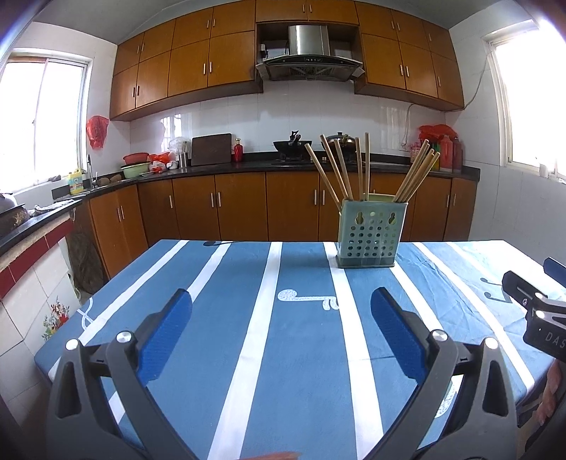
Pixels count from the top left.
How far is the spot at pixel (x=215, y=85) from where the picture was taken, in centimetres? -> 146.7 centimetres
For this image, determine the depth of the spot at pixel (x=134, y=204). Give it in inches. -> 61.5 inches
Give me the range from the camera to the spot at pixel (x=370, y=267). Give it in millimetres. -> 434 millimetres
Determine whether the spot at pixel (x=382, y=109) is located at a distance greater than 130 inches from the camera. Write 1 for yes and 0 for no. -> 0
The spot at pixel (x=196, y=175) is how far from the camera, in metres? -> 1.535 metres
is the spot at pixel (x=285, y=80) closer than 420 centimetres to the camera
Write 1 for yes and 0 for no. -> 1
